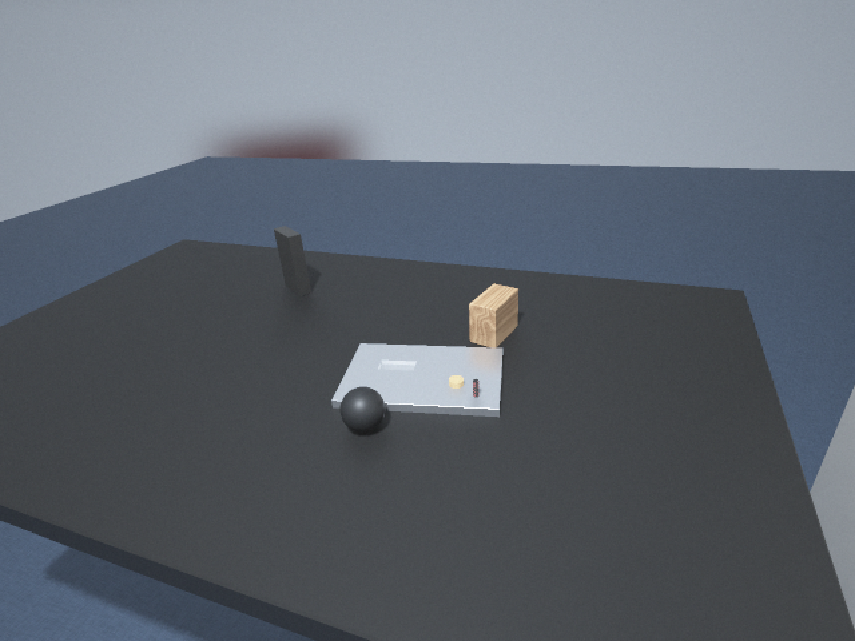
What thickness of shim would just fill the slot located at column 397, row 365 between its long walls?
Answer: approximately 1.9 cm
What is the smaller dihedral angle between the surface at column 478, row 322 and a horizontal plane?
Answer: approximately 90 deg
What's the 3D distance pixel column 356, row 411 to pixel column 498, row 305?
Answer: approximately 21.6 cm
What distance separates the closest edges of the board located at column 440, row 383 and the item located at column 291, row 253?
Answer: approximately 19.0 cm
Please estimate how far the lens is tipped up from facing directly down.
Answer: approximately 61 deg
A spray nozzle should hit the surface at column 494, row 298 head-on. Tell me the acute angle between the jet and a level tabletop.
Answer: approximately 89 deg
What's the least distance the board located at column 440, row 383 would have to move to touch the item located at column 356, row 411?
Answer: approximately 0.7 cm
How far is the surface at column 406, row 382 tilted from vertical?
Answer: approximately 90 deg
